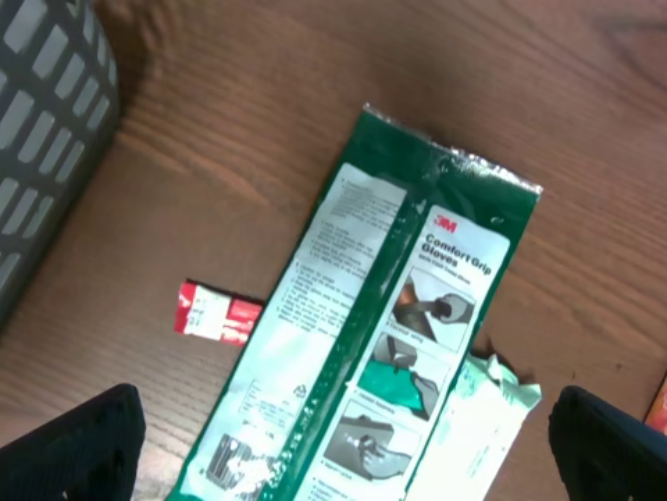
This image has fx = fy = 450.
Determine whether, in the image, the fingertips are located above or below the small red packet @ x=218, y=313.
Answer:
below
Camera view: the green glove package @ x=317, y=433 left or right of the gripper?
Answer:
left
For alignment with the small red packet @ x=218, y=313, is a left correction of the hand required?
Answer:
yes
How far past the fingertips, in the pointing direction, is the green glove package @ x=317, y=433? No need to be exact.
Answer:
13 cm
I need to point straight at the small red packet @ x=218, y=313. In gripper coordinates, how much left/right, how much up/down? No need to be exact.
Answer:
8 cm to the left, 10 cm down
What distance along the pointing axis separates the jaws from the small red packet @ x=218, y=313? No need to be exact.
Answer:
18 cm
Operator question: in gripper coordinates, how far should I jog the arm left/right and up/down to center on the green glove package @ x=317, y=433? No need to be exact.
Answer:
2 cm to the left, 16 cm down
